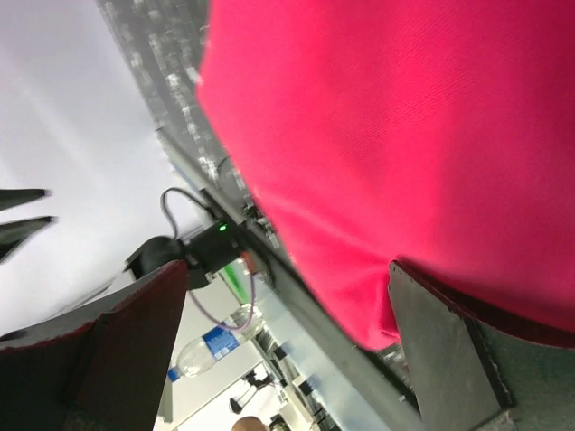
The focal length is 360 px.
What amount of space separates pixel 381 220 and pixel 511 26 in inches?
2.91

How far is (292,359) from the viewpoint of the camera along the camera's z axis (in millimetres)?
829

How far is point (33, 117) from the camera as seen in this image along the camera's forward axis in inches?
22.46

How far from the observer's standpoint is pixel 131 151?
697mm

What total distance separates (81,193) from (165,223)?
0.197 metres

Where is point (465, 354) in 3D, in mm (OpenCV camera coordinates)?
(42, 33, 83)

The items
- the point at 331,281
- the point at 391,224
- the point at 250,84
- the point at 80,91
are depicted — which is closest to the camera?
the point at 391,224

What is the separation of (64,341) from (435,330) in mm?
92

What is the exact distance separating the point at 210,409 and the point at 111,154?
2.378 meters

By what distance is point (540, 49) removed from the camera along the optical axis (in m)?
0.066

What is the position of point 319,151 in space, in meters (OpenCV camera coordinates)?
(0.013, -0.025, 0.139)

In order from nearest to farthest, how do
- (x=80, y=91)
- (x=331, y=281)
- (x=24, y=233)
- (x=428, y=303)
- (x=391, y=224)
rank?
(x=428, y=303) → (x=391, y=224) → (x=331, y=281) → (x=24, y=233) → (x=80, y=91)

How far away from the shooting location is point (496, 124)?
79 millimetres

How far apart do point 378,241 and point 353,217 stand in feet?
0.046

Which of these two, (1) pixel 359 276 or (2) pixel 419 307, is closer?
(2) pixel 419 307

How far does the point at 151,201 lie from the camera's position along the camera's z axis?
78.3cm

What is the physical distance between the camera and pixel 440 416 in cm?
9.7

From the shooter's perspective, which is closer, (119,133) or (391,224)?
(391,224)

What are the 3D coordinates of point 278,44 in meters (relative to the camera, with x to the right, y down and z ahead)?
(-0.003, -0.060, 0.125)

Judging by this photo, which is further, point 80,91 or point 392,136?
point 80,91

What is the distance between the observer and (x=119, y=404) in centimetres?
8.9

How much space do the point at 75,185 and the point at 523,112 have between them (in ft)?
2.450

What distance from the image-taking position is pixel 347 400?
1.715 feet
